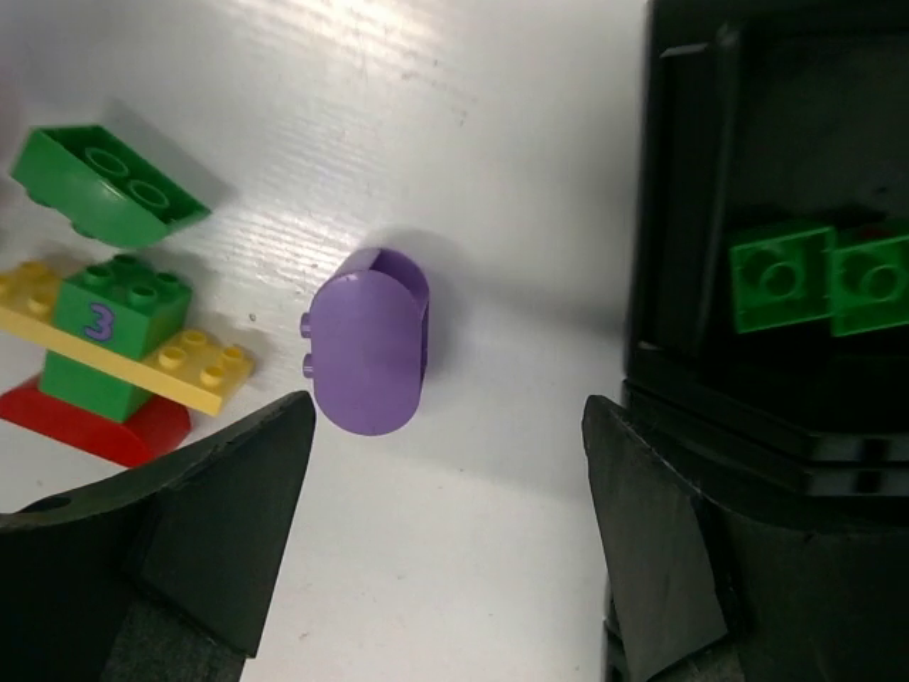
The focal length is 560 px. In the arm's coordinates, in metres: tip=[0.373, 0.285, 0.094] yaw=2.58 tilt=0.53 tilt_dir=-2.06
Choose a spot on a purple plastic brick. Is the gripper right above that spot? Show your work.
Purple plastic brick: pixel (364, 326)
Where the gripper would land: (463, 319)
Gap right in the image ≈ -0.032 m
Gap up in the image ≈ 0.007 m
Image right, in the arm's axes = (cos(yaw), sin(yaw)) = (cos(2.58), sin(2.58)) = (-0.846, 0.533)
Image up, in the arm's axes = (-sin(yaw), cos(yaw)) = (-0.533, -0.846)
Move = gap right × image right + gap up × image up = -0.032 × (-0.846, 0.533) + 0.007 × (-0.533, -0.846) = (0.023, -0.023) m
New position = tip + move = (0.373, 0.285) + (0.023, -0.023) = (0.396, 0.262) m
Distance to move = √(0.023² + (-0.023)²) = 0.033 m
Lined up (within 0.02 m)? 0.033 ≥ 0.02, so no
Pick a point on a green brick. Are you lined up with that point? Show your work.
Green brick: pixel (77, 171)
Where the gripper would land: (463, 319)
Gap right in the image ≈ -0.119 m
Gap up in the image ≈ 0.059 m
Image right, in the arm's axes = (cos(yaw), sin(yaw)) = (cos(2.58), sin(2.58)) = (-0.846, 0.533)
Image up, in the arm's axes = (-sin(yaw), cos(yaw)) = (-0.533, -0.846)
Move = gap right × image right + gap up × image up = -0.119 × (-0.846, 0.533) + 0.059 × (-0.533, -0.846) = (0.069, -0.113) m
New position = tip + move = (0.373, 0.285) + (0.069, -0.113) = (0.442, 0.172) m
Distance to move = √(0.069² + (-0.113)²) = 0.132 m
Lined up (within 0.02 m)? 0.132 ≥ 0.02, so no
